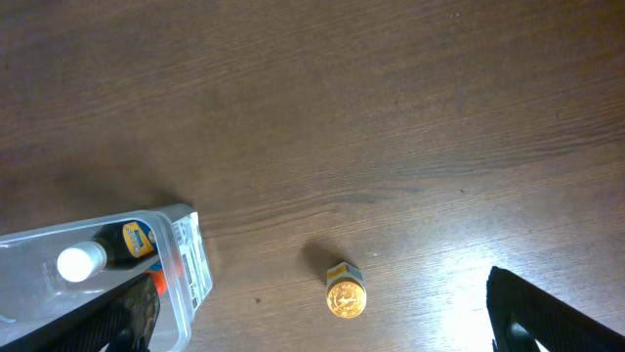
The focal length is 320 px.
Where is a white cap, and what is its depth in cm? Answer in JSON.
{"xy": [81, 262], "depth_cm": 25.6}
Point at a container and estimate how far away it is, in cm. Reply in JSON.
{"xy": [40, 297], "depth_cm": 39.0}
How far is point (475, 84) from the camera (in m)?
0.337
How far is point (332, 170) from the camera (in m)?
0.354
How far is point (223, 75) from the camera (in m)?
0.352
